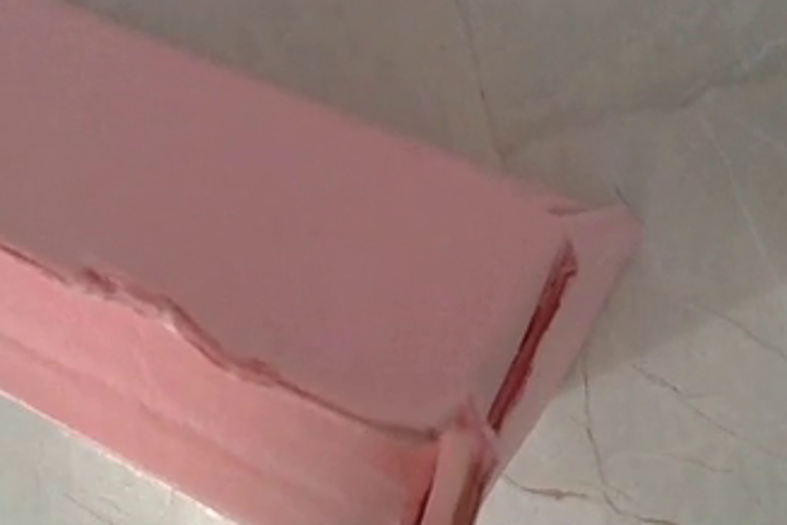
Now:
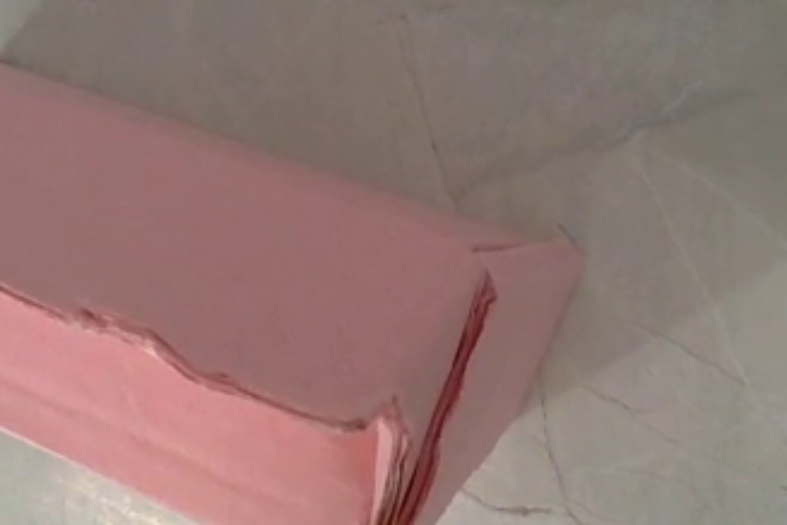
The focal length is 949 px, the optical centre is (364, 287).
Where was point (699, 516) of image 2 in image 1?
[748, 511]
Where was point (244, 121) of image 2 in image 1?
[276, 58]
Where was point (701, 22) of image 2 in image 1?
out of view
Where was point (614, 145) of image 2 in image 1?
[683, 104]
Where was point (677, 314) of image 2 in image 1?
[740, 293]
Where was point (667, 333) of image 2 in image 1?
[728, 313]
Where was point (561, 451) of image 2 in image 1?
[603, 433]
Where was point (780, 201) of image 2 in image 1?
out of view
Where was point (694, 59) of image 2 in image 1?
[779, 11]
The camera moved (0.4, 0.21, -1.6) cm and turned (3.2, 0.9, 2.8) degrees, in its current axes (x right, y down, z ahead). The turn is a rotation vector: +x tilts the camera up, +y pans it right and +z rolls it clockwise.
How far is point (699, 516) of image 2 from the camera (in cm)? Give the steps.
Same point in image 1: (748, 511)
Lens distortion: small
Corrected for the turn = (748, 511) rotated by (-3.2, -0.9, -2.8) degrees = (748, 547)
Disparity in x = 748 − 699 = 49 px
Pixels from centre = 748 − 364 = 384 px
Depth = (focal length × move right − pixels from centre × move ahead) ÷ disparity = (949 × 0.4 − 384 × (-1.6)) ÷ 49 = (379.6 − (-614.4)) ÷ 49 = 994 ÷ 49 = 20.3 cm
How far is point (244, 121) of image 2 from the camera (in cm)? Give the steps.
Same point in image 1: (276, 58)
Lens distortion: small
Corrected for the turn = (276, 58) rotated by (-3.2, -0.9, -2.8) degrees = (252, 118)
Disparity in x = 252 − 244 = 8 px, too small to triangulate
Depth by eye ≈ 22.2 cm
